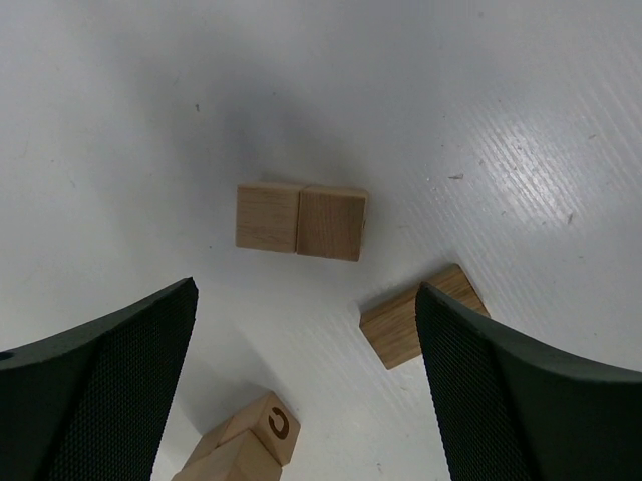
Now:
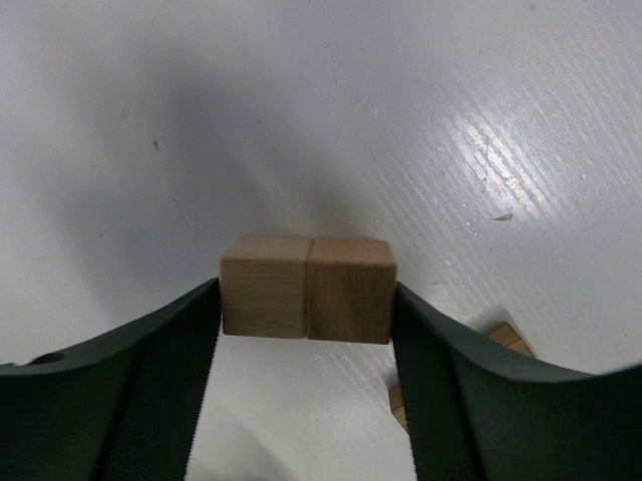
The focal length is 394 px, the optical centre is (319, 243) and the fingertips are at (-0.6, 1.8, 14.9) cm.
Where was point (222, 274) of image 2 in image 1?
[237, 198]
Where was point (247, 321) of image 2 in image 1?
[252, 236]
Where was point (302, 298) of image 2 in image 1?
[294, 220]
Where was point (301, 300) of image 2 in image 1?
[294, 221]
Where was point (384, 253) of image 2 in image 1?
[359, 194]
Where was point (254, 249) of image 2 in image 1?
[262, 184]
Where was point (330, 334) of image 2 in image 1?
[314, 250]
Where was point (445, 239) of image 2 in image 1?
[410, 192]
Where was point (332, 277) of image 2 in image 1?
[317, 205]
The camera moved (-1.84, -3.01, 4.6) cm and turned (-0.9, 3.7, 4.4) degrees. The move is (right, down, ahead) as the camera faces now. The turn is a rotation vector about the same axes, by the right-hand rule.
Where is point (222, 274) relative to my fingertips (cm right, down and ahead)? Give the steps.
Match in image 1: (237, 198)
Lens distortion: small
With the camera's turn undone = (237, 198) rotated by (0.9, -3.7, -4.4) degrees = (206, 198)
Parallax in y = 198 - 274 = -76 px
Pixels from centre = 198 - 243 = -45 px
Depth = (focal length × move down - pixels from centre × move ahead) / parallax = (394 × (-3.01) - (-45) × 4.6) / (-76) = (-1185.94 - (-207)) / (-76) = -978.94 / (-76) = 12.9 cm
Right of the camera = (x - centre x) × depth / focal length = (222 - 319) × 12.9 / 394 = -3.2 cm
Down from the camera = (y - centre y) × depth / focal length = (274 - 243) × 12.9 / 394 = 1.0 cm
Offset = (right, down, depth) - fingertips = (-3.2, 1.0, 12.9) - (-0.6, 1.8, 14.9) = (-2.6, -0.8, -2.0) cm
If I closed now, would that point be between the fingertips? no
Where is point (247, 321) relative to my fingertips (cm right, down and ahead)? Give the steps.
Match in image 1: (252, 236)
Lens distortion: small
With the camera's turn undone = (252, 236) rotated by (0.9, -3.7, -4.4) degrees = (225, 236)
Parallax in y = 236 - 321 = -85 px
Pixels from centre = 236 - 243 = -7 px
Depth = (focal length × move down - pixels from centre × move ahead) / parallax = (394 × (-3.01) - (-7) × 4.6) / (-85) = (-1185.94 - (-32.2)) / (-85) = -1153.74 / (-85) = 13.6 cm
Right of the camera = (x - centre x) × depth / focal length = (247 - 319) × 13.6 / 394 = -2.5 cm
Down from the camera = (y - centre y) × depth / focal length = (321 - 243) × 13.6 / 394 = 2.7 cm
Offset = (right, down, depth) - fingertips = (-2.5, 2.7, 13.6) - (-0.6, 1.8, 14.9) = (-1.9, 0.9, -1.3) cm
If I closed now, would that point be between the fingertips? yes
